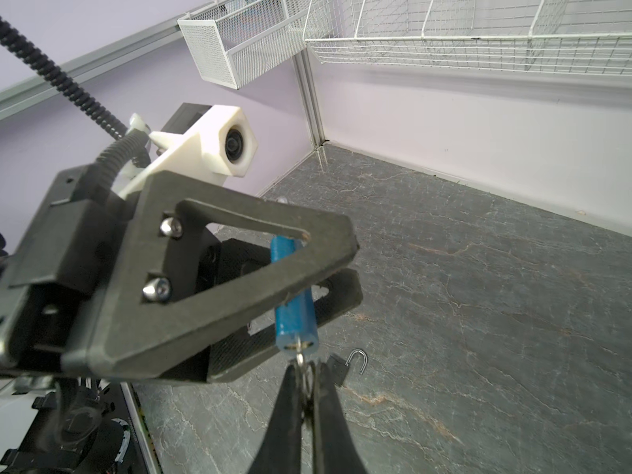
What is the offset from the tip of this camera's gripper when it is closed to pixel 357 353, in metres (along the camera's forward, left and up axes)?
(0.321, -0.068, -0.119)

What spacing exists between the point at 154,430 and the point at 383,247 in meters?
0.478

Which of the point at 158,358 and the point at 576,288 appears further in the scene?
the point at 576,288

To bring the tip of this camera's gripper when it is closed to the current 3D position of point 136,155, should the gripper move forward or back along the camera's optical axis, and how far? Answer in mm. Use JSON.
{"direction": "forward", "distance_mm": 51}

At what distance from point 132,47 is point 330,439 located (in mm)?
624

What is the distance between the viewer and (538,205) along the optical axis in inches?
20.21

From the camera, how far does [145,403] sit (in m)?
0.438

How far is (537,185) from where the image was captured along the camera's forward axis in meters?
0.520

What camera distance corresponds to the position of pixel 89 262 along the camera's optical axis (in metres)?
0.080

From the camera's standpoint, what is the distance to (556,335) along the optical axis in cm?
37.7

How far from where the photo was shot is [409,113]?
0.615 meters

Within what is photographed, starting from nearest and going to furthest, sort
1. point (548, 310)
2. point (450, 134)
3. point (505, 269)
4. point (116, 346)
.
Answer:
1. point (116, 346)
2. point (548, 310)
3. point (505, 269)
4. point (450, 134)

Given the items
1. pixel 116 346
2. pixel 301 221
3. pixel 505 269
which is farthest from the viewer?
pixel 505 269

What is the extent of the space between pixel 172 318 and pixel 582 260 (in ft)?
1.891

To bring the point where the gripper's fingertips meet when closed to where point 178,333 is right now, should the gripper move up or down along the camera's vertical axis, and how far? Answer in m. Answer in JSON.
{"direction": "up", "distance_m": 0.022}

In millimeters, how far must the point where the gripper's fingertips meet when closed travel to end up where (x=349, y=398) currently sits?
333

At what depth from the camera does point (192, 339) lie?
0.078 metres

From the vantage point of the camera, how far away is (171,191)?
0.314 ft

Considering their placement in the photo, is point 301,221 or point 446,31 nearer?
point 301,221

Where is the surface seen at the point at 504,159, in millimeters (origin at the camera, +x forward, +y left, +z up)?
(534, -368, 142)

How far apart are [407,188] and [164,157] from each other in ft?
1.861

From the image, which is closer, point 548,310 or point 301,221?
point 301,221

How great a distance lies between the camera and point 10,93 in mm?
370

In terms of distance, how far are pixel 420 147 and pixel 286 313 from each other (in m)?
0.655

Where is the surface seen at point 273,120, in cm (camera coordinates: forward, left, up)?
(73.6, 12.0, 30.9)

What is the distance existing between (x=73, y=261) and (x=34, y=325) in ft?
0.060

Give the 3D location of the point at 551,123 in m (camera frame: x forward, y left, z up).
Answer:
(0.453, -0.390, 0.176)
